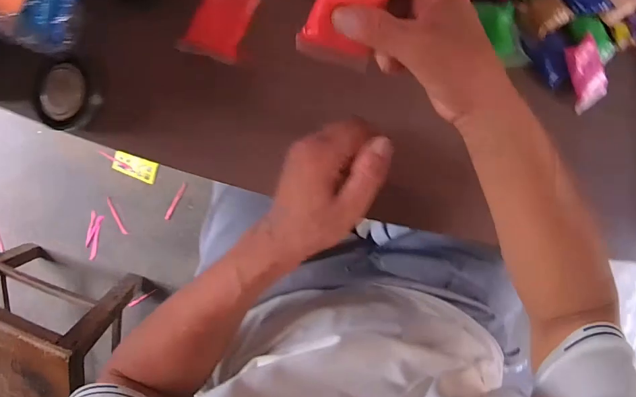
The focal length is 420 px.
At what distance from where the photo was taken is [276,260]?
0.317m

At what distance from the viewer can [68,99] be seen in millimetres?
308

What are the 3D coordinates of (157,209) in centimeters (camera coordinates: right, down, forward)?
(-40.4, 4.1, 99.4)

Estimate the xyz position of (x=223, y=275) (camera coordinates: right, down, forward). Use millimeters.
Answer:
(-77, 64, 329)

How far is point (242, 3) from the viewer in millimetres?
326

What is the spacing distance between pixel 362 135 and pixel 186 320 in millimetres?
210

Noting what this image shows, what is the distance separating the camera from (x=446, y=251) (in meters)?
0.513

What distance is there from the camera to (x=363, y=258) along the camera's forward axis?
47.7cm

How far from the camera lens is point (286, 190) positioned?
320 millimetres

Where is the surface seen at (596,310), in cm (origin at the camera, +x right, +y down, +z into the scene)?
(23.2, 11.0, 29.0)

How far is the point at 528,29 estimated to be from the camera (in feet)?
1.124

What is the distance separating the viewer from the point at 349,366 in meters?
0.326

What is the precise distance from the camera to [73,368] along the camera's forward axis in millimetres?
590

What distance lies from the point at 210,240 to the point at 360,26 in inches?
13.32

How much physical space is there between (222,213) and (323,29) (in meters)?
0.285
